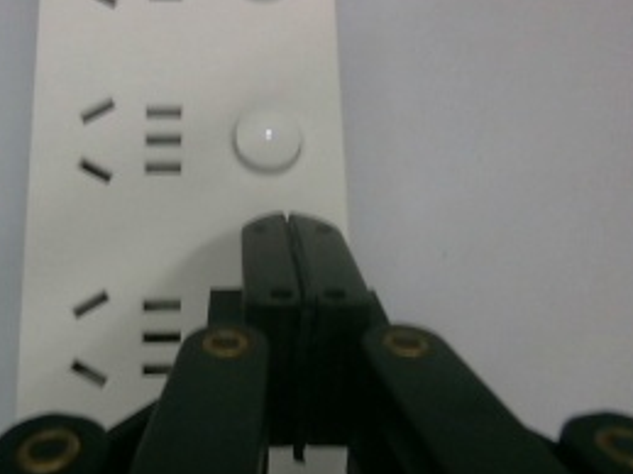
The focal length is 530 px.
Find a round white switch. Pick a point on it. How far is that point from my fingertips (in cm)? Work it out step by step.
Where the fingertips would meet: at (296, 295), depth ≈ 11.2 cm
Round white switch: at (267, 140), depth ≈ 11.6 cm
Forward = object depth − fingertip depth = 11.6 − 11.2 = 0.4 cm
Right of the fingertips ≈ -0.6 cm
Down from the fingertips ≈ -3.4 cm
Total distance = √(forward² + right² + down²) = √(0.4² + (-0.6)² + (-3.4)²) = 3.5 cm
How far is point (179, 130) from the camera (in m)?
0.12
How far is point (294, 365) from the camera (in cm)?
8.2
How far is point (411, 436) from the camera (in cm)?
6.1
